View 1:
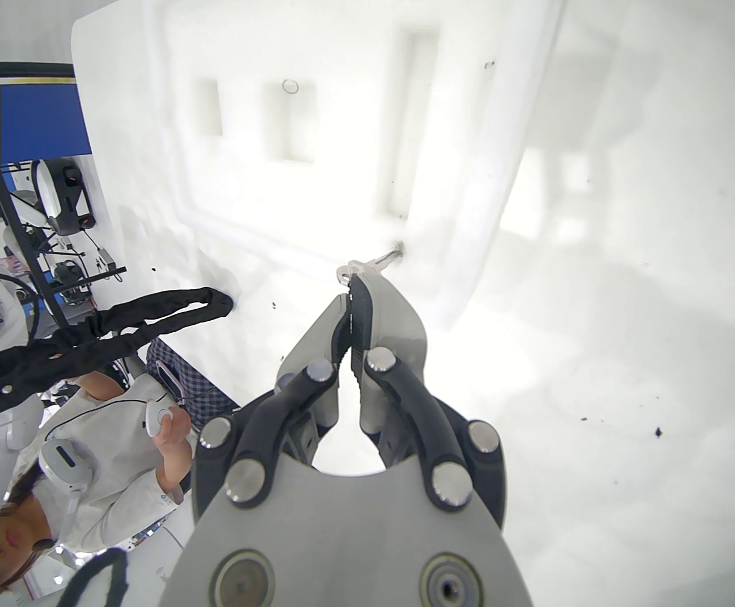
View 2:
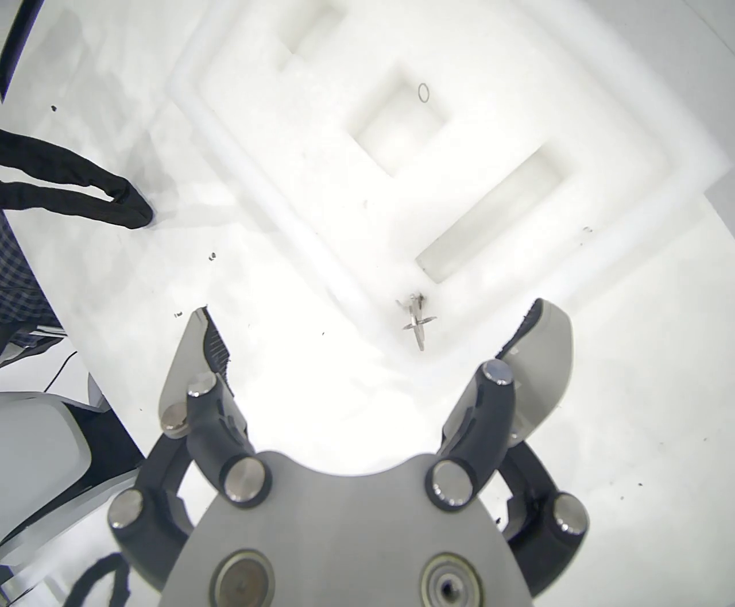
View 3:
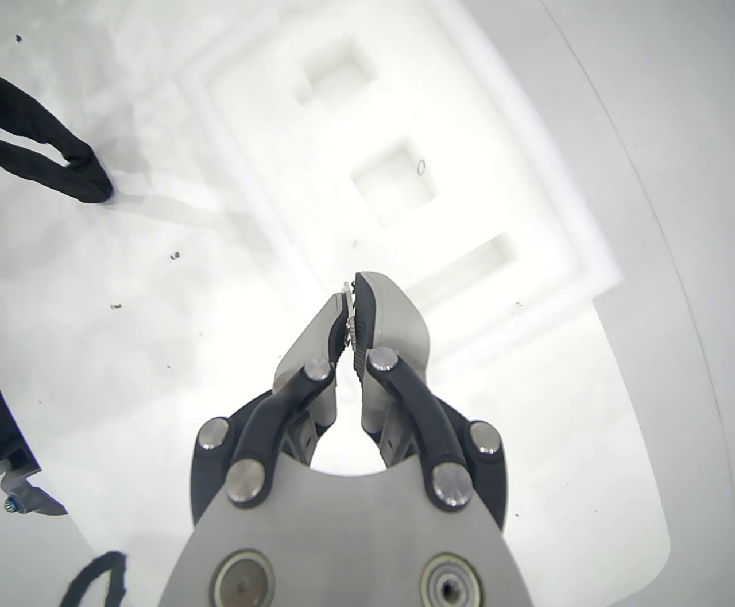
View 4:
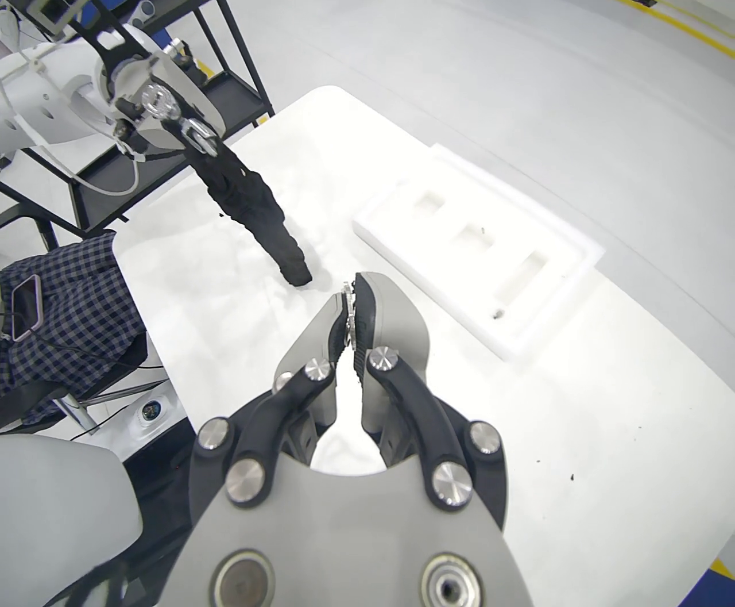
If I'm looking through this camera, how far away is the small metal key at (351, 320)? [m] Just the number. 0.115
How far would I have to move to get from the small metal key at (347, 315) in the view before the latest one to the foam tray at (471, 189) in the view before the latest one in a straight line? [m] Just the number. 0.145
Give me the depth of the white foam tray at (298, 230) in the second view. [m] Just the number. 0.188
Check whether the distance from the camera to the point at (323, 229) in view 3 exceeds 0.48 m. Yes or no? No.
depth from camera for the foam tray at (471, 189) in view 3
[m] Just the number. 0.195
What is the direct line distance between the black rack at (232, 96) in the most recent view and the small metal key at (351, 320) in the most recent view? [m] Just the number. 1.241
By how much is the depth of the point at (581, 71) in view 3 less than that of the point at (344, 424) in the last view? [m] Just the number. 0.155
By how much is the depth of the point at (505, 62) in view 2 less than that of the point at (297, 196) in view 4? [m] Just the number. 0.374
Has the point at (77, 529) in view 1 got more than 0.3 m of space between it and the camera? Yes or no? Yes.
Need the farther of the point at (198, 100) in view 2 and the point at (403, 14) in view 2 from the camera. point at (198, 100) in view 2
